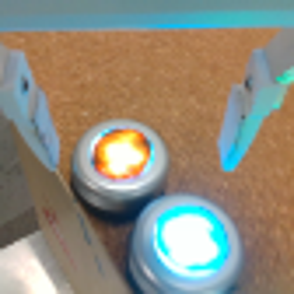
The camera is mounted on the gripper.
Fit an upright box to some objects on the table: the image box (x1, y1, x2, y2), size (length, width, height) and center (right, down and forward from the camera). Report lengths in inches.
- round silver push light: [70, 119, 168, 214], [2.5, 2.5, 1.8], [-0.7, 0.6, 10.2] in

